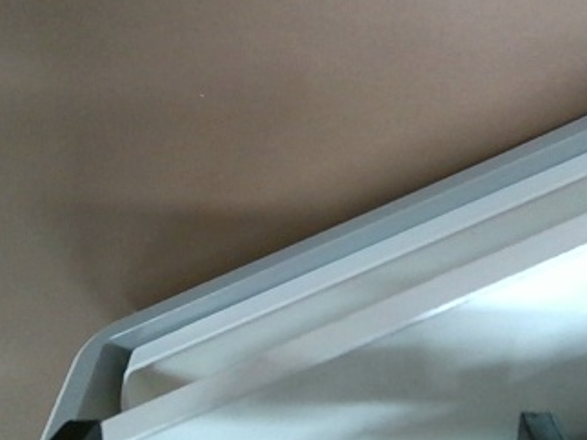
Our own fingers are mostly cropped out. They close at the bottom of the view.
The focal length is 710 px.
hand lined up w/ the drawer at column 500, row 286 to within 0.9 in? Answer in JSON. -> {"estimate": false}
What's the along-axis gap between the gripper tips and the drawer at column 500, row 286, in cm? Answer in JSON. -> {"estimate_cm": 0.7}
